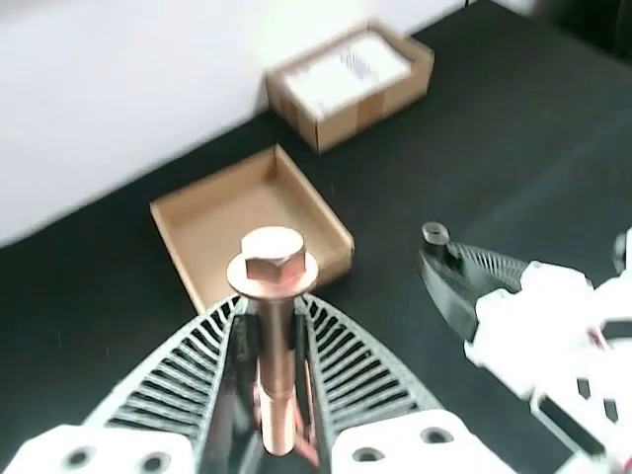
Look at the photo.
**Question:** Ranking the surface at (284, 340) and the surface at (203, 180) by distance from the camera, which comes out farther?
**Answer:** The surface at (203, 180).

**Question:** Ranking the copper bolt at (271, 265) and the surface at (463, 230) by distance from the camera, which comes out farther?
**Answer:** The surface at (463, 230).

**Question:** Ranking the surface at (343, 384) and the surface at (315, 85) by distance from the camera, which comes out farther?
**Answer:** The surface at (315, 85).

